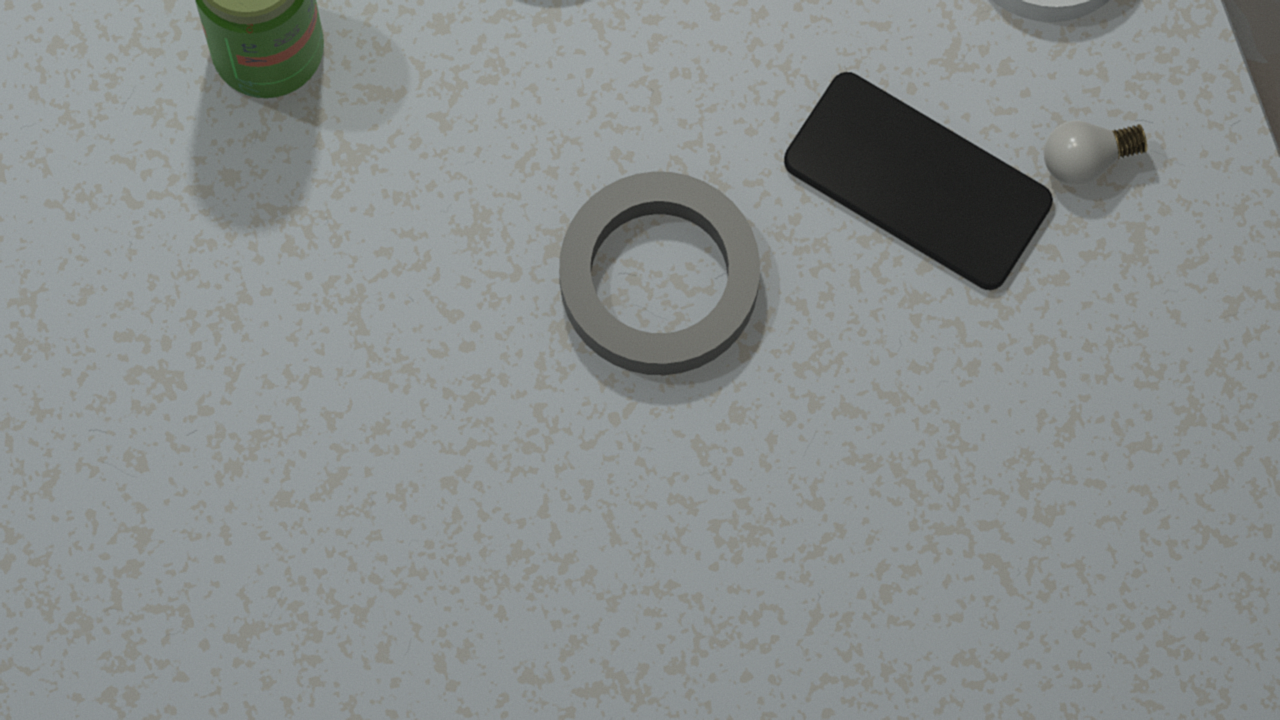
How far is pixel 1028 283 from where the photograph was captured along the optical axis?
218.9 centimetres

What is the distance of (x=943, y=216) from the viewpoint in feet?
7.186

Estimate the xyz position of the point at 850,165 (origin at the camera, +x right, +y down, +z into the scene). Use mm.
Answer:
(117, -108, 2198)

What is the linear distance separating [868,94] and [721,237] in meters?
0.123

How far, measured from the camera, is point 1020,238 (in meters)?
2.187

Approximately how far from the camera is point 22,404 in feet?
7.109

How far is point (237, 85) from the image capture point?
2200 mm

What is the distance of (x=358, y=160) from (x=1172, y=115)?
0.457 metres

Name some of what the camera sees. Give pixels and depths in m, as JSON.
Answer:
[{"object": "bulb", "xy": [1089, 150], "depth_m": 2.173}]

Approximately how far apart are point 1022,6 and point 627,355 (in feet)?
0.994

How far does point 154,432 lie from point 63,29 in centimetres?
24.2

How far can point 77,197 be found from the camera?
220.0 centimetres

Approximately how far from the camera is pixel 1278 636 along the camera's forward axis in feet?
7.004

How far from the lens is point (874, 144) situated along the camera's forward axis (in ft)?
7.224

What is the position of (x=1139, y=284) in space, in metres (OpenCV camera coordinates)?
(0.277, -0.042, 2.189)
